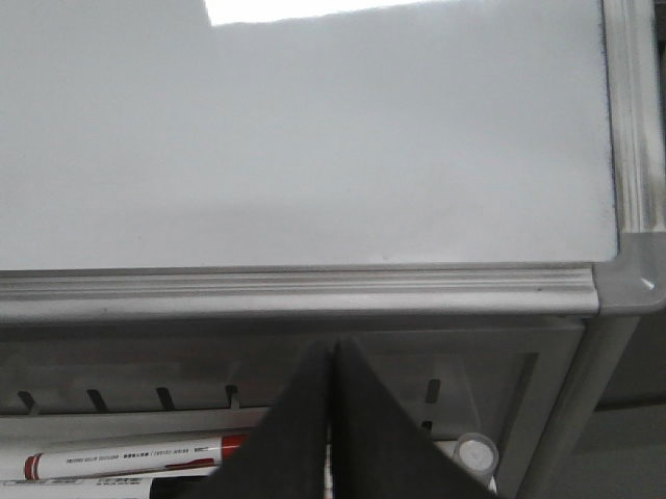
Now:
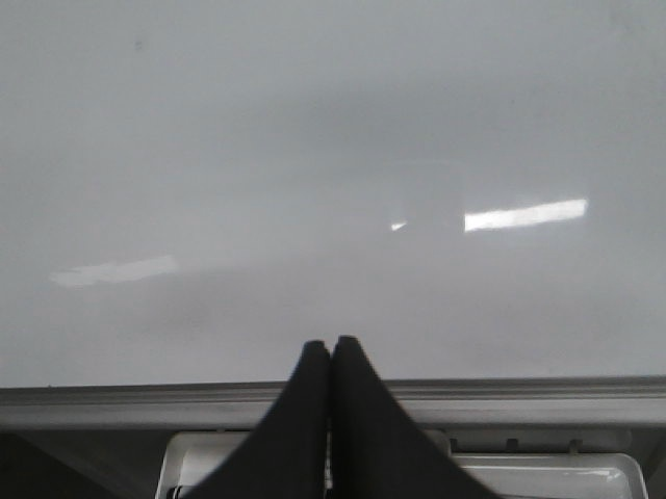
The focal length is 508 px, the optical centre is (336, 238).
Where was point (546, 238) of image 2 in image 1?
[388, 130]
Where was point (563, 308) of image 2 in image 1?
[400, 197]
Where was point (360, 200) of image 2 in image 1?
[210, 81]
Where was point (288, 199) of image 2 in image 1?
[132, 74]
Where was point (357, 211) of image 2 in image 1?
[205, 92]
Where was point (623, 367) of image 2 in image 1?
[453, 255]
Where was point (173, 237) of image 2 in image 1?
out of view
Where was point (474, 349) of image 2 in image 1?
[312, 237]
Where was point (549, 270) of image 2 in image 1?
[389, 161]
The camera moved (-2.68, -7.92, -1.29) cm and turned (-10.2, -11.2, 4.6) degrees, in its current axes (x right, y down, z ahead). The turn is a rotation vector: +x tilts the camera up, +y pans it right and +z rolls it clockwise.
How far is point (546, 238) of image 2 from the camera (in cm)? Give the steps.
In image 1: (388, 130)
Lens distortion: small
With the camera's turn undone = (388, 130) rotated by (10.2, 11.2, -4.6) degrees = (484, 15)
Parallax in y = 15 − 238 = -223 px
Pixels from centre = 15 − 238 = -223 px
Depth = (focal length × move down − pixels from centre × move ahead) ÷ parallax = (508 × (-7.92) − (-223) × (-1.29)) ÷ (-223) = (-4023.36 − 287.67) ÷ (-223) = -4311.03 ÷ (-223) = 19.3 cm
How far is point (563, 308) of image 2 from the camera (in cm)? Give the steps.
In image 1: (400, 197)
Lens distortion: small
With the camera's turn undone = (400, 197) rotated by (10.2, 11.2, -4.6) degrees = (501, 90)
Parallax in y = 90 − 308 = -218 px
Pixels from centre = 90 − 238 = -148 px
Depth = (focal length × move down − pixels from centre × move ahead) ÷ parallax = (508 × (-7.92) − (-148) × (-1.29)) ÷ (-218) = (-4023.36 − 190.92) ÷ (-218) = -4214.28 ÷ (-218) = 19.3 cm
